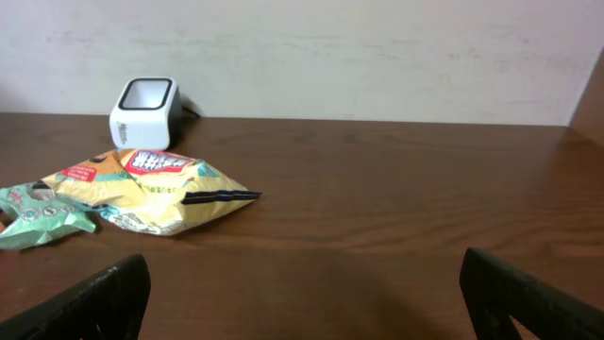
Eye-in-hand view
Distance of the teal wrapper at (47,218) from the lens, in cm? 31.1 cm
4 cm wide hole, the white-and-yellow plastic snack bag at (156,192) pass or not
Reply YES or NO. NO
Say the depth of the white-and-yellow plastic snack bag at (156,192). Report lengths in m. 0.327 m
